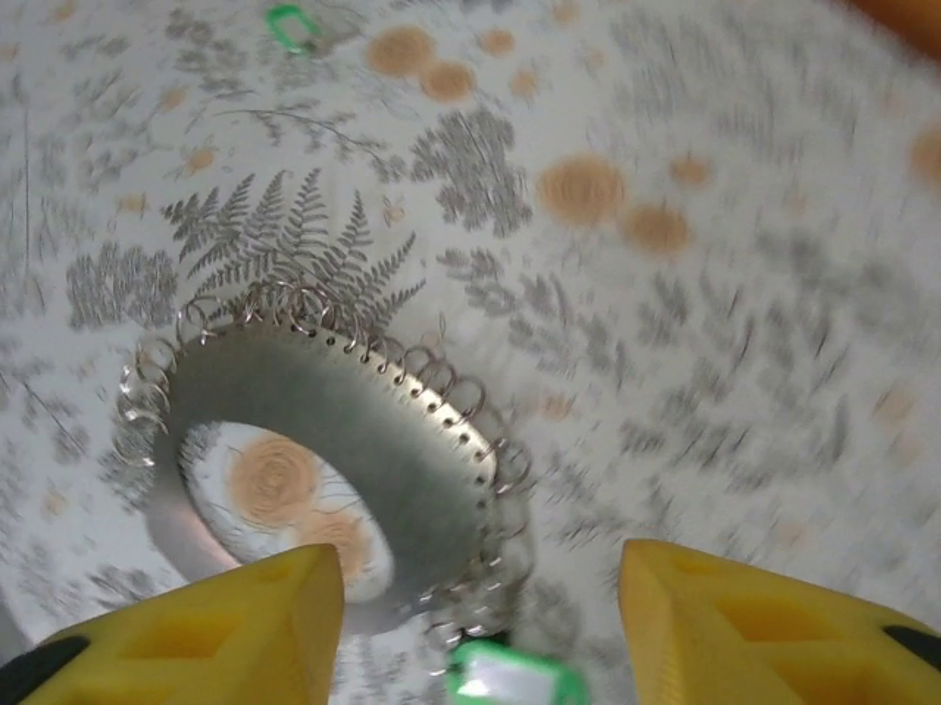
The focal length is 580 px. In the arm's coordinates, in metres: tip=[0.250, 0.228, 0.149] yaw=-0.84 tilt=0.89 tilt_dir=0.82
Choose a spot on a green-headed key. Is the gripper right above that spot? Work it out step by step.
Green-headed key: at (507, 680)
Going straight down, the gripper lands at: (519, 600)
Error right in the image ≈ -0.005 m
Error up in the image ≈ -0.026 m
Image right, in the arm's axes = (cos(yaw), sin(yaw)) = (cos(-0.84), sin(-0.84)) = (0.667, -0.745)
Image up, in the arm's axes = (-sin(yaw), cos(yaw)) = (0.745, 0.667)
Move = error right × image right + error up × image up = -0.005 × (0.667, -0.745) + (-0.026) × (0.745, 0.667) = (-0.023, -0.014) m
New position = tip + move = (0.250, 0.228) + (-0.023, -0.014) = (0.227, 0.214) m
Length of the move = √((-0.023)² + (-0.014)²) = 0.027 m
Lined up (within 0.02 m)? 0.027 ≥ 0.02, so no
